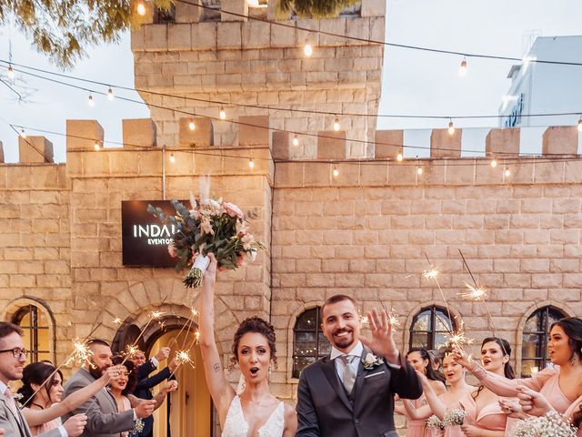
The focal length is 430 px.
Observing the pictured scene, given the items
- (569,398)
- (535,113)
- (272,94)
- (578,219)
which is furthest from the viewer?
(535,113)

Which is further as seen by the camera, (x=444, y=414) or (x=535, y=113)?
(x=535, y=113)

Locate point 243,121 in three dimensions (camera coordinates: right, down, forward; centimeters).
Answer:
(-76, -154, 685)

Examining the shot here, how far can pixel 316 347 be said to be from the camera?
279 inches

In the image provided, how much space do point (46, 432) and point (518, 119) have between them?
25203 millimetres

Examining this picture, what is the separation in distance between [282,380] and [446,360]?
3.52 m

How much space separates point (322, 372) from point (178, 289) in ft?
16.0

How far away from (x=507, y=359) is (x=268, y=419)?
250cm

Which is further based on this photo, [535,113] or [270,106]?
[535,113]

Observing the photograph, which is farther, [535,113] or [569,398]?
[535,113]

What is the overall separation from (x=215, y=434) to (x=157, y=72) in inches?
258

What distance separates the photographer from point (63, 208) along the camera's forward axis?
23.7ft

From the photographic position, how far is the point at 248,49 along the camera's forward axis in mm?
8125

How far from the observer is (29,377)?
332 centimetres

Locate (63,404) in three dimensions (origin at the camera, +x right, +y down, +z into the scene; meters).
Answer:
(-1.52, 1.24, 2.89)

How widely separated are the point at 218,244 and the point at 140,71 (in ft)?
22.8

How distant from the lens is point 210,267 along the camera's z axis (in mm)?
2619

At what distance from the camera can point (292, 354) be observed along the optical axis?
7035 millimetres

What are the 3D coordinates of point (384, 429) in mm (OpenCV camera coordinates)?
(454, 1026, 2105)

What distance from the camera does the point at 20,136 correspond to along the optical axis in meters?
7.16

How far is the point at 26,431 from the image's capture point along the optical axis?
2.53m

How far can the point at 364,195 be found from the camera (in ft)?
23.3

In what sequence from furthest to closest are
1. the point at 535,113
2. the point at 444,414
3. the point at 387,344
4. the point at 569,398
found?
the point at 535,113, the point at 444,414, the point at 569,398, the point at 387,344
